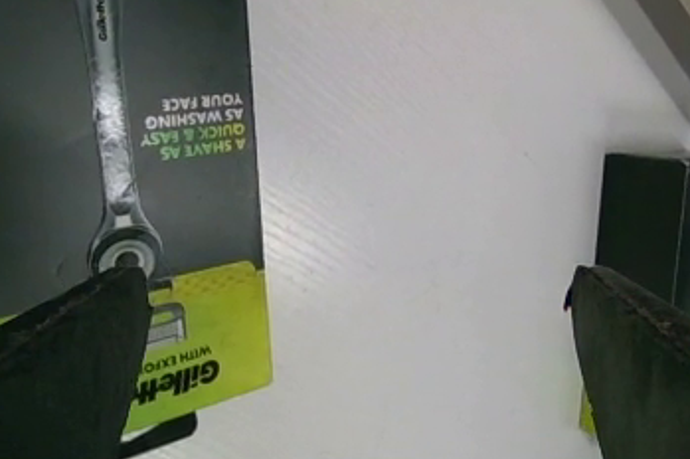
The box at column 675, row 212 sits 13 inches from the gripper's fingertips.
